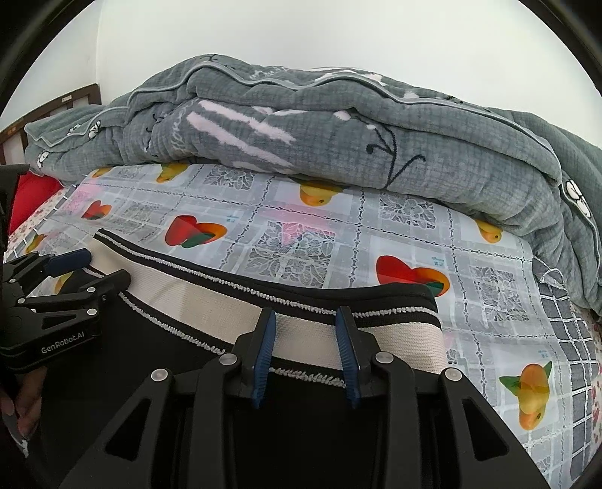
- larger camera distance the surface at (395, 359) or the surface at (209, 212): The surface at (209, 212)
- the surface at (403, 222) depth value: 26.5 cm
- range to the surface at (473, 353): 14.3 cm
